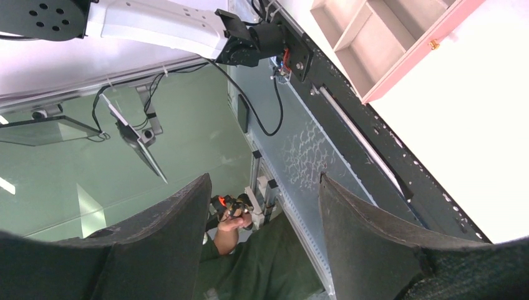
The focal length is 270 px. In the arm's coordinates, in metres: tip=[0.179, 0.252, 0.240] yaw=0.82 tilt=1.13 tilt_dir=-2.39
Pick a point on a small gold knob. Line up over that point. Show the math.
Small gold knob: pixel (434, 44)
Where the gripper would land: (521, 80)
Error right in the picture ≈ -0.071 m
Error up in the picture ≈ 0.003 m
Picture right, in the arm's axes = (cos(yaw), sin(yaw)) = (cos(0.82), sin(0.82)) = (0.682, 0.731)
Picture up, in the arm's axes = (-sin(yaw), cos(yaw)) = (-0.731, 0.682)
Move = error right * picture right + error up * picture up = -0.071 * (0.682, 0.731) + 0.003 * (-0.731, 0.682) = (-0.051, -0.050) m
Target = tip + move = (0.179, 0.252) + (-0.051, -0.050) = (0.128, 0.202) m
Length of the move = sqrt((-0.051)^2 + (-0.050)^2) = 0.071 m
Already lined up (within 0.02 m)? 0.071 >= 0.02, so no
